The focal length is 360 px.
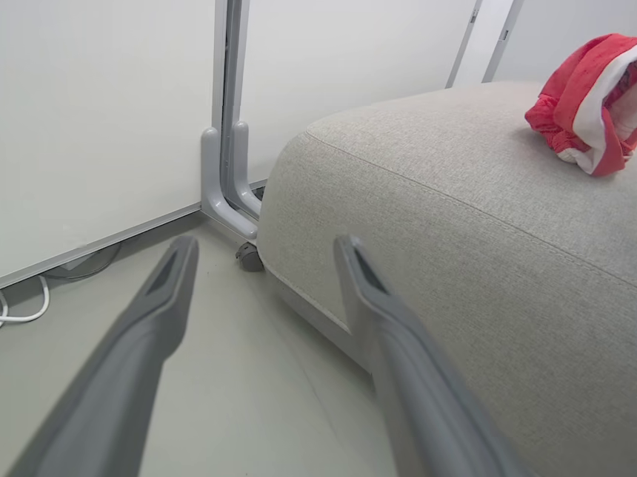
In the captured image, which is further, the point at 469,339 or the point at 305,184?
the point at 305,184

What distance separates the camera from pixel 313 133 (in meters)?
0.486

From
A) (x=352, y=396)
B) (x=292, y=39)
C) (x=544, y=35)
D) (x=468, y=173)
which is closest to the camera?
(x=468, y=173)

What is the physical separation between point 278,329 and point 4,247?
44.4 cm

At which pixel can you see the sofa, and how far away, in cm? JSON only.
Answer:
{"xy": [507, 259], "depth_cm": 34.5}

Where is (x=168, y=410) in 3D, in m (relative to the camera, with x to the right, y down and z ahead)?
(-0.202, 0.235, 0.478)

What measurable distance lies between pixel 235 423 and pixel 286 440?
0.070 meters

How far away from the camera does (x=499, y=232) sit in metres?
0.351

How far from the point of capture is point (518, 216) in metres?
0.353

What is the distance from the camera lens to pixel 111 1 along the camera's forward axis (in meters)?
0.433

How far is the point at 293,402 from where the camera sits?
0.528 metres

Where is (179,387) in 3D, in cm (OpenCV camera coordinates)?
(-19.8, 21.5, 50.7)

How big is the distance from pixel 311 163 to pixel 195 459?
0.398 m

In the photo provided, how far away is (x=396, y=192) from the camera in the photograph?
400 mm

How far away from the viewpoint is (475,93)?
68.5 cm

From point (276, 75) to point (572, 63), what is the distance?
1.717 feet

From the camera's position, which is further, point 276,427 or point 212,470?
point 276,427

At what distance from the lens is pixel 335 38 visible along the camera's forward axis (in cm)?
82.2
